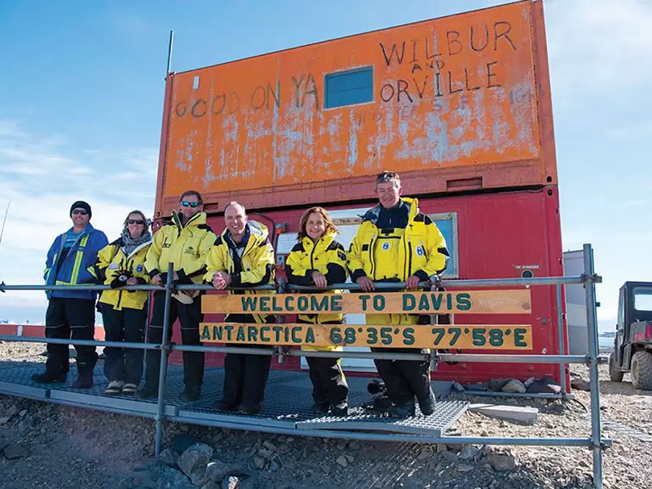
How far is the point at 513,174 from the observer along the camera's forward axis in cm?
620

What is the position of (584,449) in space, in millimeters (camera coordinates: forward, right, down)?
(3804, 1926, 1526)

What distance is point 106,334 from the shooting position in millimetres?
4828

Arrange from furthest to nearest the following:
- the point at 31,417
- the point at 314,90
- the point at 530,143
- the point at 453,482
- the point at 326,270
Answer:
the point at 314,90, the point at 530,143, the point at 31,417, the point at 326,270, the point at 453,482

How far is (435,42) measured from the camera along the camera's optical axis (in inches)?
271

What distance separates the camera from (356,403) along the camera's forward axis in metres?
4.38

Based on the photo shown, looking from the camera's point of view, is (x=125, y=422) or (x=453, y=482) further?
(x=125, y=422)

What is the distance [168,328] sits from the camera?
428 cm

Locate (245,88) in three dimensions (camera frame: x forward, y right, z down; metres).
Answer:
(7.96, -1.24, -2.40)

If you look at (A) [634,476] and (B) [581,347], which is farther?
(B) [581,347]

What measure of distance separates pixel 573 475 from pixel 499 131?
428 centimetres

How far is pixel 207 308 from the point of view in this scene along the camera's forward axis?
4230 millimetres

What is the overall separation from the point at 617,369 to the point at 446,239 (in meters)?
6.34

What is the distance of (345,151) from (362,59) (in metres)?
1.37

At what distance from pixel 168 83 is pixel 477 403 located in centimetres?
684

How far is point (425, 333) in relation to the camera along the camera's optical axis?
3.49 m

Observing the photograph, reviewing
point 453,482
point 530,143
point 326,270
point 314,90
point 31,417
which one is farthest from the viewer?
point 314,90

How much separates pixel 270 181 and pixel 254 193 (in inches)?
11.8

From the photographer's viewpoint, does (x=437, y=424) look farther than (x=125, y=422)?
No

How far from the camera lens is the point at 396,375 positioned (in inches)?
149

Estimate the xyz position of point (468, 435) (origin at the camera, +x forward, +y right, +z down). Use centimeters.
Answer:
(375, 104, 140)

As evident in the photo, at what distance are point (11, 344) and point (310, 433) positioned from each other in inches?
445

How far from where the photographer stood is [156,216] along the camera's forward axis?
830 cm
